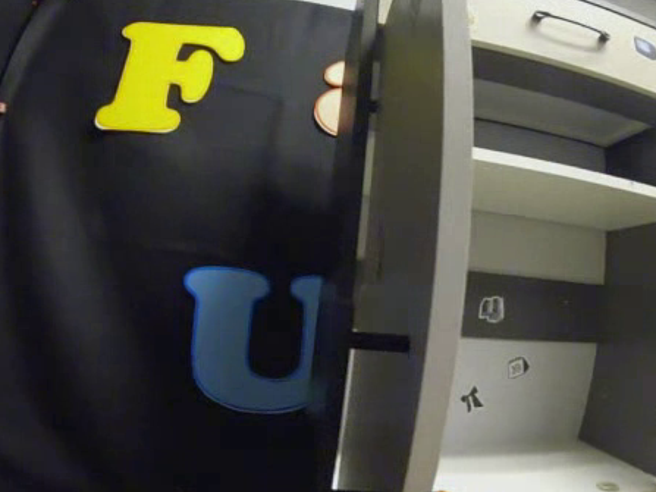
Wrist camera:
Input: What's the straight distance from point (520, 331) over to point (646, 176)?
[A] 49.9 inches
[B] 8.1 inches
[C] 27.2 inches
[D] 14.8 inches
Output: [D]
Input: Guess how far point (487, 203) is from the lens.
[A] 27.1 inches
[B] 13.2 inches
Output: [A]
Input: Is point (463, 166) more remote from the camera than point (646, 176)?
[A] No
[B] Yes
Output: [A]
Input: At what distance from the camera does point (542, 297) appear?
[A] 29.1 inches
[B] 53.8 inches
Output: [A]
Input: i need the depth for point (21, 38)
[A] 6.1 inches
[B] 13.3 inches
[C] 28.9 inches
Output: [C]
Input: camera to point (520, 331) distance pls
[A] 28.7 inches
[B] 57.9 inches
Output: [A]
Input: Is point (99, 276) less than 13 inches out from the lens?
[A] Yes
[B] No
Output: [B]
